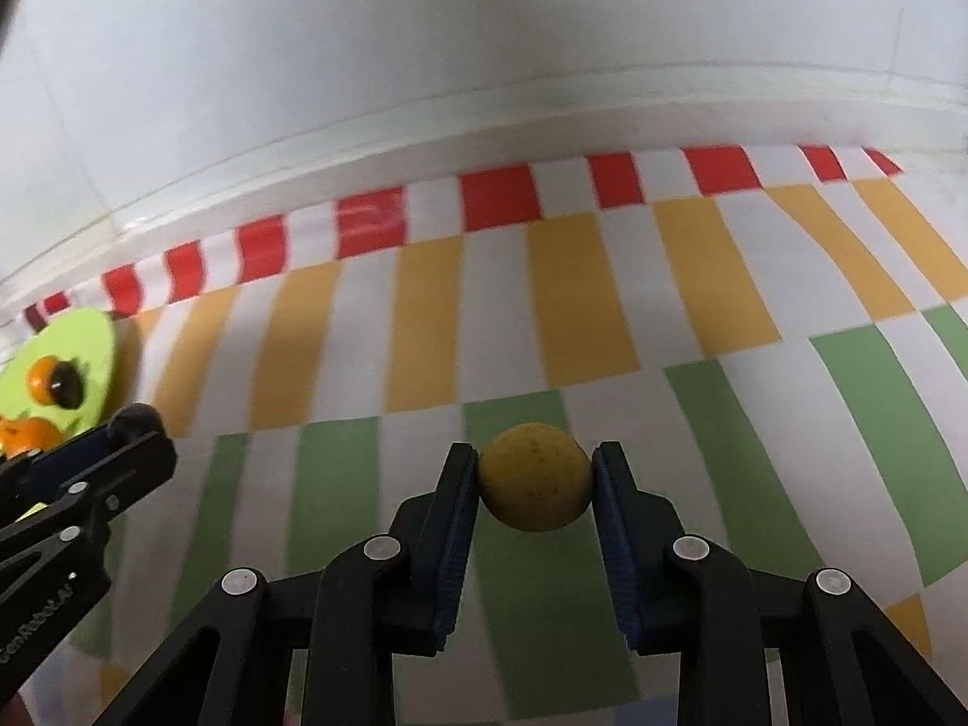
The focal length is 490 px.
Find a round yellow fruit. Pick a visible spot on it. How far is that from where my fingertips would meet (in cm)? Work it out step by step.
Where the fingertips would meet: pixel (538, 460), depth ≈ 12.9 cm
Round yellow fruit: pixel (535, 476), depth ≈ 10.4 cm
Ahead = object depth - fingertip depth = 10.4 - 12.9 = -2.5 cm
Right of the fingertips ≈ -0.1 cm
Down from the fingertips ≈ -0.4 cm
Straight-line distance = √(ahead² + right² + down²) = √((-2.5)² + (-0.1)² + (-0.4)²) = 2.5 cm
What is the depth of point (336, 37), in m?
0.21
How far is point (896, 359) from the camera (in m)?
0.17
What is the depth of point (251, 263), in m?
0.26
